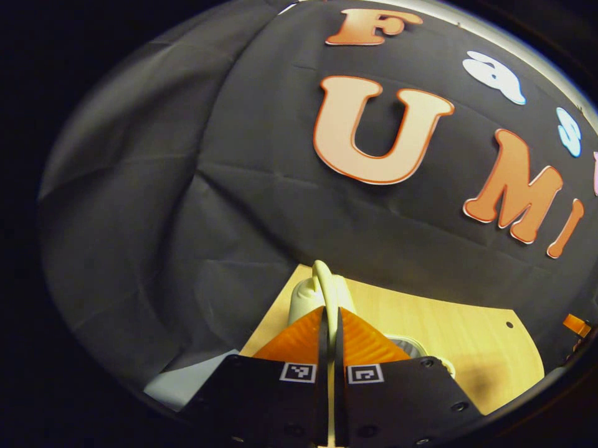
Give me the range from the camera to the wooden table near column 465, row 336. If something is missing from the image, reply 'N/A'.

About 433 millimetres

